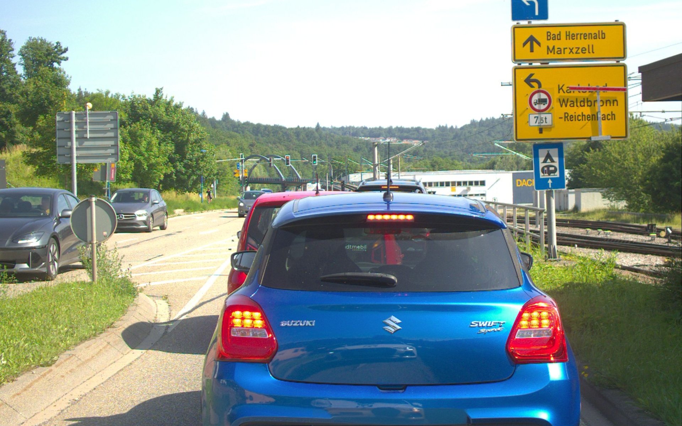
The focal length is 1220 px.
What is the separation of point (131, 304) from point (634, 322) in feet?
18.2

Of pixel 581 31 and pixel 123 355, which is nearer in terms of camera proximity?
pixel 123 355

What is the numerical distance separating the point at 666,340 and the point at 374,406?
19.5 ft

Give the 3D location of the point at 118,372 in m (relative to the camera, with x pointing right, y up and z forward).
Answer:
(-1.81, -1.34, 9.99)

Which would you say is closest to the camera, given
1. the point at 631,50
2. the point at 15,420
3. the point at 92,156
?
the point at 15,420

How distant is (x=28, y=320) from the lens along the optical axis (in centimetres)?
1156

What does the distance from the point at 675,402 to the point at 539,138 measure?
467 inches

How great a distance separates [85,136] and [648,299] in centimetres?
4938

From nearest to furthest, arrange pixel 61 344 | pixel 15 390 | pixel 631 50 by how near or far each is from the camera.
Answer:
pixel 15 390 < pixel 61 344 < pixel 631 50

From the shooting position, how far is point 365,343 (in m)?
5.26

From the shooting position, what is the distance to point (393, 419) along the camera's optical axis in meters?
5.18

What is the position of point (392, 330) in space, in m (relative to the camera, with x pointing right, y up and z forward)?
(0.23, -0.52, 5.25)

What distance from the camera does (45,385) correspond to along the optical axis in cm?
870

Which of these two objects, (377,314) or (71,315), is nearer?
(377,314)

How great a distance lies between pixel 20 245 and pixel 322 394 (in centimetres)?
1479

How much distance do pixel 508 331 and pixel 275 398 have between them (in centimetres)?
105

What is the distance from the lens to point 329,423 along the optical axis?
17.2 ft

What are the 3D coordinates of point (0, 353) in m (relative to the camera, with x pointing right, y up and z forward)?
(-2.57, -1.09, 9.25)

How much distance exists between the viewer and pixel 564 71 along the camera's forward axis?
19.1m

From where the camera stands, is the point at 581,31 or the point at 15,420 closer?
the point at 15,420

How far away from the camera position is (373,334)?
5.25m

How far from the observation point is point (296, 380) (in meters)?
5.27

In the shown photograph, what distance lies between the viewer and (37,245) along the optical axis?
63.0 ft
